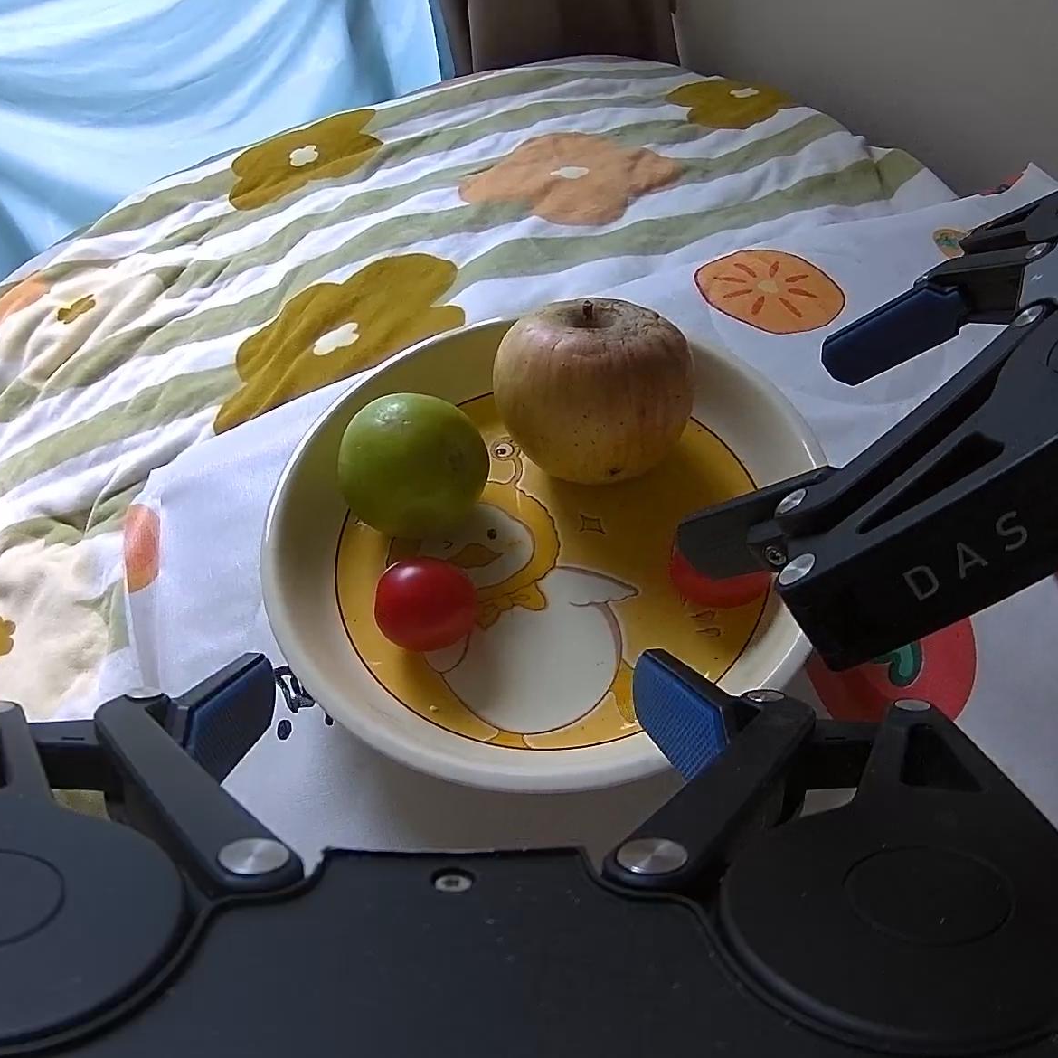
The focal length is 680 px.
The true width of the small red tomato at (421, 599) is 33 mm.
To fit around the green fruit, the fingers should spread 53 mm.
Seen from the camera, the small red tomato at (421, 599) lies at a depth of 212 mm.
